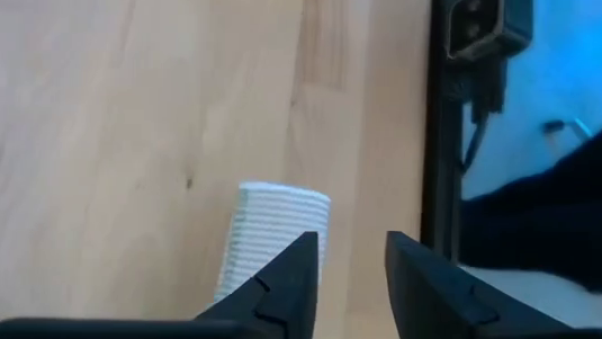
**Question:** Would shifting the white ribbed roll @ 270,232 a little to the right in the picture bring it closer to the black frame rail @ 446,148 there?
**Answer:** yes

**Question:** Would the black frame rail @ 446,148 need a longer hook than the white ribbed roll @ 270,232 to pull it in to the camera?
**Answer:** yes

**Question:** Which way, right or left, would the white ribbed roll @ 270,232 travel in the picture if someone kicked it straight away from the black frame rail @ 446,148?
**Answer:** left

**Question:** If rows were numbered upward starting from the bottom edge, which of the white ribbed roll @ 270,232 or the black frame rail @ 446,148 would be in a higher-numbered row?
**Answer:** the black frame rail

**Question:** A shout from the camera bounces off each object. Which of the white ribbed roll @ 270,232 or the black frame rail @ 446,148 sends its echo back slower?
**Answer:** the black frame rail

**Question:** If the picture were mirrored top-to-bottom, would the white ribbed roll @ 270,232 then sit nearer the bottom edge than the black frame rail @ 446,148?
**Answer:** no

